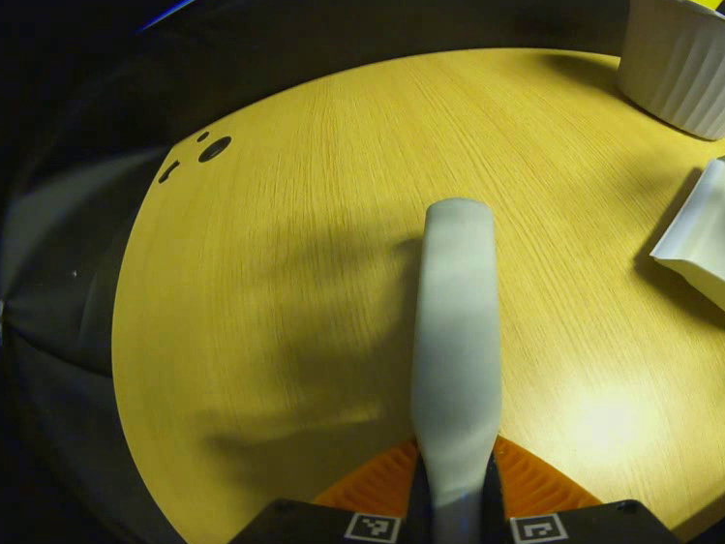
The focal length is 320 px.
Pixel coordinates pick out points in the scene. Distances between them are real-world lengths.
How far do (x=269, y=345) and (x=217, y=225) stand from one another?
0.15m

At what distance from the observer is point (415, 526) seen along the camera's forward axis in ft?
0.19

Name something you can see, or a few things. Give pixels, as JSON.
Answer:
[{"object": "yellow wooden table", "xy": [298, 264]}, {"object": "small white broom", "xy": [458, 313]}, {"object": "white bin", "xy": [690, 56]}]

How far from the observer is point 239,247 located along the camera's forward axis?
24.8 centimetres

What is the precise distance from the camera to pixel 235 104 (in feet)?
1.17

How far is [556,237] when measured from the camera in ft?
0.58

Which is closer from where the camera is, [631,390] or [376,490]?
[376,490]

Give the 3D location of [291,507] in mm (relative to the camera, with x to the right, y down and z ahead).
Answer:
(-29, 76, 66)

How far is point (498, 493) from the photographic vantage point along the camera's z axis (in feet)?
0.22

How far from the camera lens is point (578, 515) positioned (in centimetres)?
4.1

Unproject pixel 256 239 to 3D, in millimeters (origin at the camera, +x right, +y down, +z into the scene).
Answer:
(-89, -31, 245)

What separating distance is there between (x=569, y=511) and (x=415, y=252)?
0.18m

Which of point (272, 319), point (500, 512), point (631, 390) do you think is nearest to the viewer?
point (500, 512)

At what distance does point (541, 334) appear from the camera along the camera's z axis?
15.7cm

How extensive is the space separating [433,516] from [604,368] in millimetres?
144

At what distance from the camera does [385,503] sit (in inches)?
2.82

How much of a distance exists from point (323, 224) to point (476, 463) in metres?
0.20

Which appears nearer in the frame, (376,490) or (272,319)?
(376,490)
